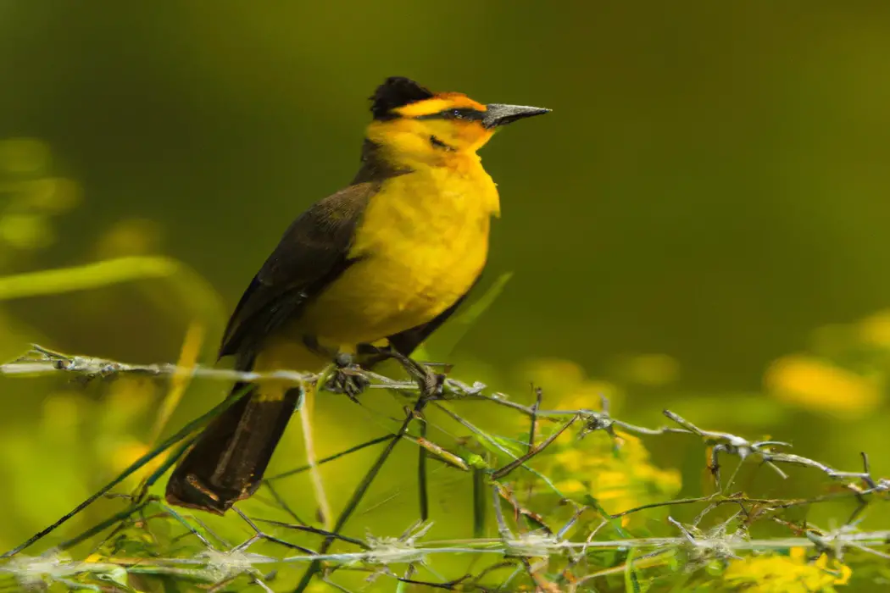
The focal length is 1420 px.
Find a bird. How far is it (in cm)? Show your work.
Pixel: (354, 275)
Opposite edges: (183, 503), (482, 105)
Span in pixels = √((482 - 183)² + (503 - 105)²) = 498 px
True span ≈ 15.7 cm
Distance from the camera = focal length · true span / span in pixels = 1420 · 15.7 / 498 = 44.8 cm
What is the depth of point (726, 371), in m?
0.549
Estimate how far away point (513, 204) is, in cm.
53.8
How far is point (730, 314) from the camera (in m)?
0.564
